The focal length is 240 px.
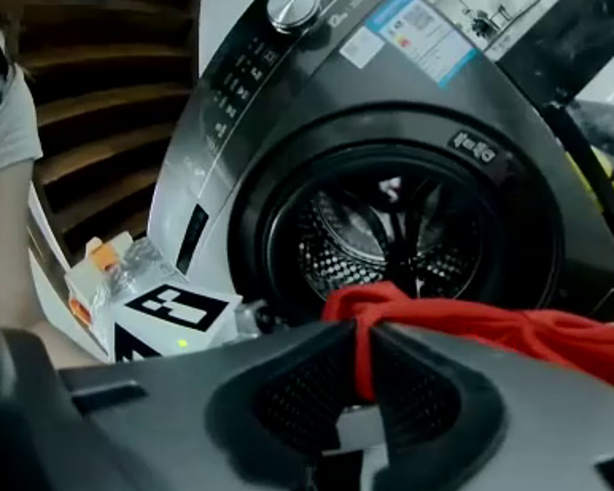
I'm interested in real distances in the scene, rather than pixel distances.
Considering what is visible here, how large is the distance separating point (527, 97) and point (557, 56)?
0.306 feet

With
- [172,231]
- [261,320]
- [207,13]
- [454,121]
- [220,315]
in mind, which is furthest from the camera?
[207,13]

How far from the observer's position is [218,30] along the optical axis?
1.27 m

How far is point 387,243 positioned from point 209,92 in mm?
676

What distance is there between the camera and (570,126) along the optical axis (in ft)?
0.76

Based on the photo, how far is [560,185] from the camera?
18.3 cm

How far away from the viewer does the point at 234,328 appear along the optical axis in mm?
144

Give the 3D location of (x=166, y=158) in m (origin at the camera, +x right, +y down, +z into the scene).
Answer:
(-0.226, -0.127, 0.351)

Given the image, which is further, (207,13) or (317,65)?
(207,13)

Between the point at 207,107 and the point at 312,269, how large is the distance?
1.654 ft

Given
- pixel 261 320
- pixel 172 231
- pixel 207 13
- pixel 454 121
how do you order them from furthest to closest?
pixel 207 13 > pixel 172 231 > pixel 454 121 > pixel 261 320

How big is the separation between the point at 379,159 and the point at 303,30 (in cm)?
17.2

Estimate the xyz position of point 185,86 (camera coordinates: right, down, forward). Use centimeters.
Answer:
(-97.0, -111.9, 152.9)

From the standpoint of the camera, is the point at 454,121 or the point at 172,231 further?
the point at 172,231

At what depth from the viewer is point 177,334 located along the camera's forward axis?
0.11 metres

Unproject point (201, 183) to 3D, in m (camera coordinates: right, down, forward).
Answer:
(-0.156, -0.085, 0.340)

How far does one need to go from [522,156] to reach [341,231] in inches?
25.19

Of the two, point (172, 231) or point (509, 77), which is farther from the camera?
point (172, 231)

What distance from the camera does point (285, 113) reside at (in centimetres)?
25.1

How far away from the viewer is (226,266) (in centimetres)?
39.9

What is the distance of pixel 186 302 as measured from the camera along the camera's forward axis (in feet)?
0.48

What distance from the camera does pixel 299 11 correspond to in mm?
185

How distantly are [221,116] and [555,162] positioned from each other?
1.388ft
